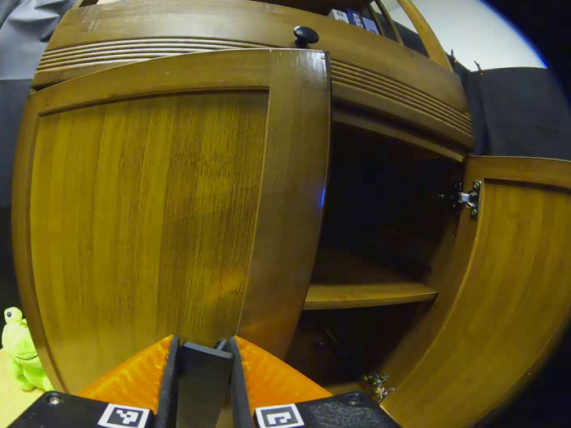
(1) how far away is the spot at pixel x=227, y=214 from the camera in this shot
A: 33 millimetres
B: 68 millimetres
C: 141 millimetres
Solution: C
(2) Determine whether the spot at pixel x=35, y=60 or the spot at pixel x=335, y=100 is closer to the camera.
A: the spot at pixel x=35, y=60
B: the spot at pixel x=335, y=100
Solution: B
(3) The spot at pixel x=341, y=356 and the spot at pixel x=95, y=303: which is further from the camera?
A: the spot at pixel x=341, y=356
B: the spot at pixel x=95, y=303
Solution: A
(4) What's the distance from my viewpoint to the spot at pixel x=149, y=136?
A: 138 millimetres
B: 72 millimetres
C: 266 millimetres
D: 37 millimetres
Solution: A
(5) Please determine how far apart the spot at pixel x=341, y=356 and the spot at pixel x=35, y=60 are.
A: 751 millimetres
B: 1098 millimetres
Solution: B
